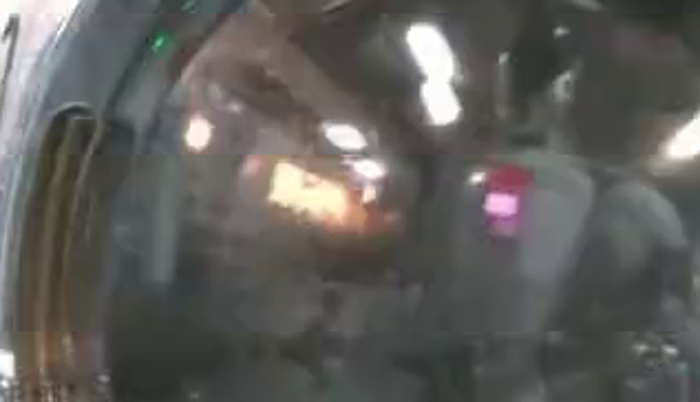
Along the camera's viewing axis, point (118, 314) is 16.3 in out.
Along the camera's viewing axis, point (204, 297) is 15.8 in out.
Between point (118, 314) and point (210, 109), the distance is 5.1 in.
